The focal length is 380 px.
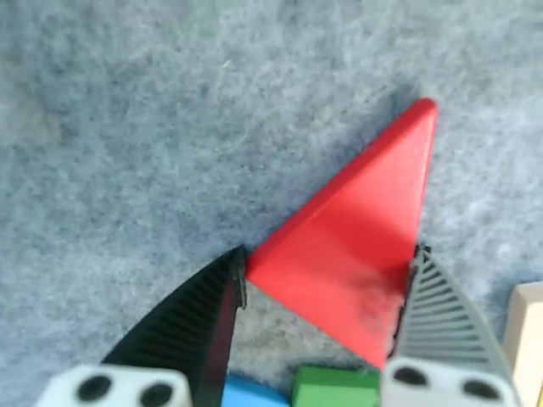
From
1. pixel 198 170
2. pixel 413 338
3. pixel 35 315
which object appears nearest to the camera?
pixel 413 338

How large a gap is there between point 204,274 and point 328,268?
3.5 centimetres

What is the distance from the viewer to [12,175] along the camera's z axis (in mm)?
106

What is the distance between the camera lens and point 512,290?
0.392 ft

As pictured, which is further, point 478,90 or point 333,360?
point 333,360

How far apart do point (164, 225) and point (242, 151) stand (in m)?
0.033

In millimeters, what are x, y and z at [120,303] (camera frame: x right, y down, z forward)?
(-50, 33, 128)

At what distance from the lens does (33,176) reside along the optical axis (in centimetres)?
10.6

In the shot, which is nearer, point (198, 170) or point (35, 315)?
point (198, 170)

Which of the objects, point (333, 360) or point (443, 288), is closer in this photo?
point (443, 288)

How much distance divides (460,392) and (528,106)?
69mm

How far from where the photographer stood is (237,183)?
10.5 cm

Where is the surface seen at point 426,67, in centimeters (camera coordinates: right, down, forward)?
(3.6, -3.2, 9.0)

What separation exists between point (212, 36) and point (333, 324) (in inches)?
3.46

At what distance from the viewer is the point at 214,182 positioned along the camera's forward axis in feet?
0.345

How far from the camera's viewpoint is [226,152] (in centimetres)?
10.1

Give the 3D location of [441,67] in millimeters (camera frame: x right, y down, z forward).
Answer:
(40, -32, 90)

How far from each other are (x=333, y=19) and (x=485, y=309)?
0.102 meters

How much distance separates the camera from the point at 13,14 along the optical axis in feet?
0.286

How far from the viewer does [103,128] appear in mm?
99

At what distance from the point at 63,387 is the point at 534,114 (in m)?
0.119

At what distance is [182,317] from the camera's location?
0.304 feet

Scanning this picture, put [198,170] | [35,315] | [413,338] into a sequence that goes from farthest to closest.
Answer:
1. [35,315]
2. [198,170]
3. [413,338]
